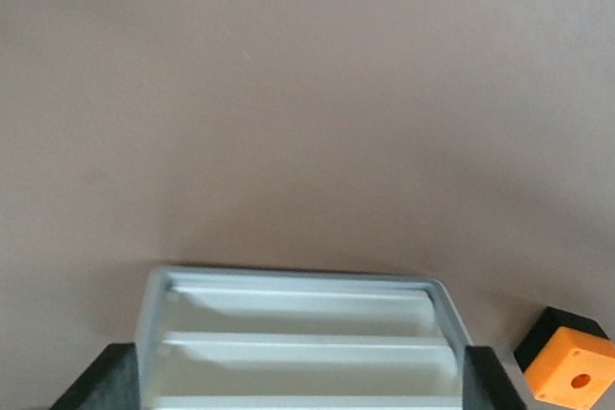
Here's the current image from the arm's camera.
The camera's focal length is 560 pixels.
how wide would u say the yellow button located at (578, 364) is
I'd put it at 78 mm.
